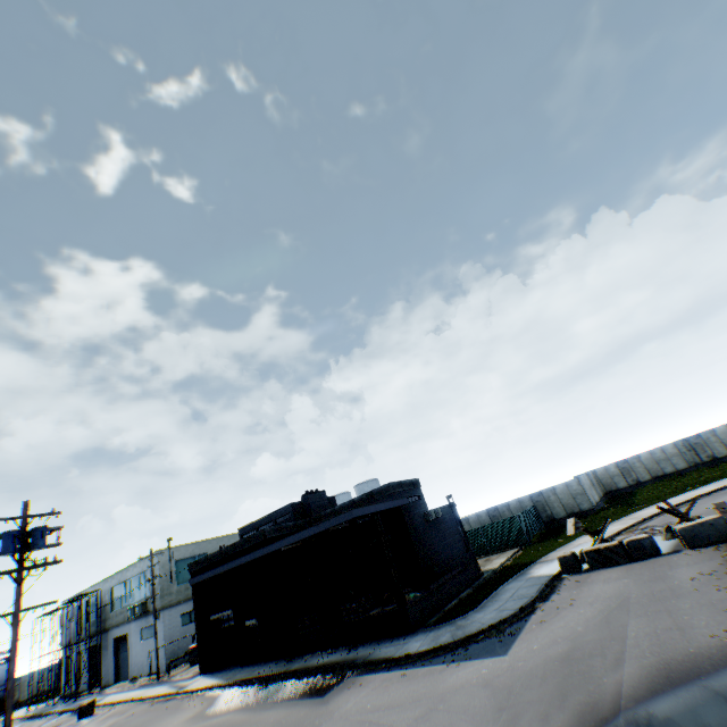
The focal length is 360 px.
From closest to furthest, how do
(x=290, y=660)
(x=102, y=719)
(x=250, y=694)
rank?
(x=250, y=694) < (x=290, y=660) < (x=102, y=719)

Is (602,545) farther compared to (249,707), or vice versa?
(602,545)

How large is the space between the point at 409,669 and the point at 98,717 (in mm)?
25813

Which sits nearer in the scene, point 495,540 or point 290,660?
point 290,660

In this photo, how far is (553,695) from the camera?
865 centimetres

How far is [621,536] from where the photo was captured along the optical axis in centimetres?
2223

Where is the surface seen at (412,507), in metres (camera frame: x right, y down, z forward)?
(3.28, 9.54, 24.14)

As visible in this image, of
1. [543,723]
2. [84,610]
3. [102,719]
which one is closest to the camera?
[543,723]

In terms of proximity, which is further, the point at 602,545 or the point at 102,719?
the point at 102,719

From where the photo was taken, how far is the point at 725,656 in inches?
309

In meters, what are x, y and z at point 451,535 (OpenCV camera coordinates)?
(6.30, 12.31, 26.00)

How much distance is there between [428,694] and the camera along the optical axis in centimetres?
1094

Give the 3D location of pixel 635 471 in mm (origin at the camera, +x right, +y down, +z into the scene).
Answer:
(31364, 12506, 41906)

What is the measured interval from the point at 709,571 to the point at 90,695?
163 feet

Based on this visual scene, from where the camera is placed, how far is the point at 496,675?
10617 mm

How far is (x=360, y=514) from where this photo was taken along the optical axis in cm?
1872

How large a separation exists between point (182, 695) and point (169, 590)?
15047mm

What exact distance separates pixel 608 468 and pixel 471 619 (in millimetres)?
36988

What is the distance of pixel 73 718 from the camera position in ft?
89.6

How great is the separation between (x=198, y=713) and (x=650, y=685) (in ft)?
64.0

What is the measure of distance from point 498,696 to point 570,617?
16.9 feet

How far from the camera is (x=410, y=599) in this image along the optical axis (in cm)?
1944

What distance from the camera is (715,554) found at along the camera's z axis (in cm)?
1386
